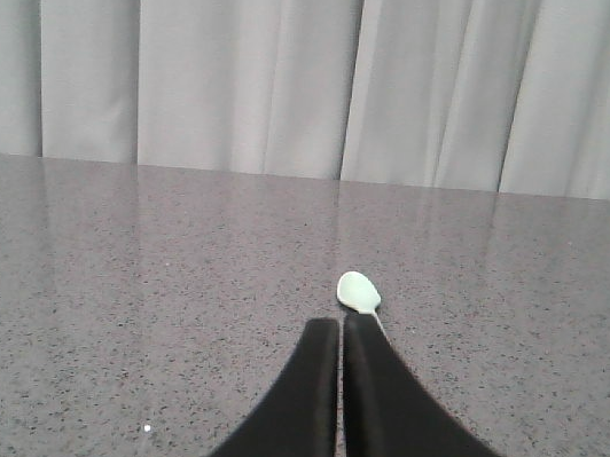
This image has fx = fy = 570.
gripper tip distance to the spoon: 30.6 cm
